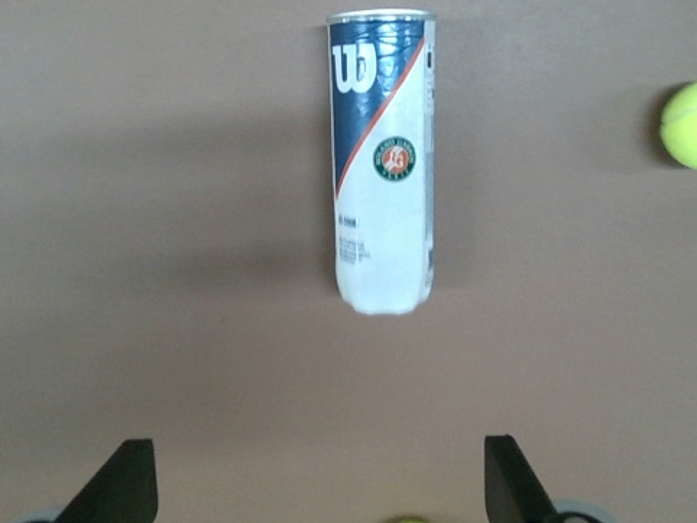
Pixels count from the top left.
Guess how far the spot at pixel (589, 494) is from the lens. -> 53.8 cm
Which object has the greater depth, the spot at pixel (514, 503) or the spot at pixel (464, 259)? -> the spot at pixel (464, 259)
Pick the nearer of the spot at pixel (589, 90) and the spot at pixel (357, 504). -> the spot at pixel (589, 90)
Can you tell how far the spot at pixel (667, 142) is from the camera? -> 40.7 cm
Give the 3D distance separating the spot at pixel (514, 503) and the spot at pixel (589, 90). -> 38.0 cm
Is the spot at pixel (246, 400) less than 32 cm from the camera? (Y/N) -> N
